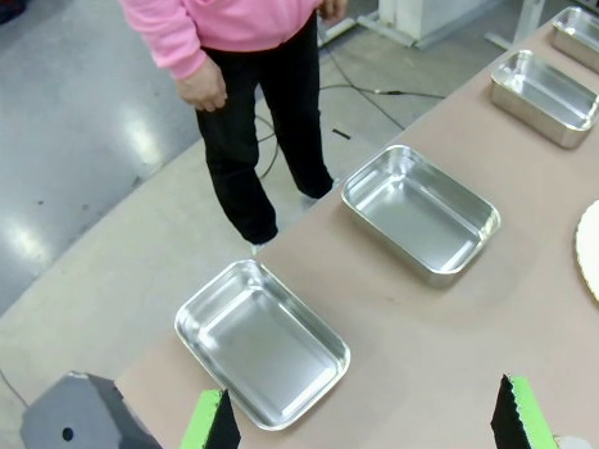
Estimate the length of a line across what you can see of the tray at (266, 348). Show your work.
Actual size ≈ 13.0 cm
Edge pixels: (218, 382), (303, 304)
Size in the image = √((303 - 218)² + (382 - 304)²) = 115 px
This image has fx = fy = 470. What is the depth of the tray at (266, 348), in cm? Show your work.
Depth = focal length × actual size / size in the image = 470 × 13.0 / 115 = 53.1 cm
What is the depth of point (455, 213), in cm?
59.6
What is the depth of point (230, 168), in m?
1.27
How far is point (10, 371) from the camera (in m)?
1.51
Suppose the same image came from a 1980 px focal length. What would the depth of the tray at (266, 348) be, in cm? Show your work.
Depth = focal length × actual size / size in the image = 1980 × 13.0 / 115 = 223.8 cm
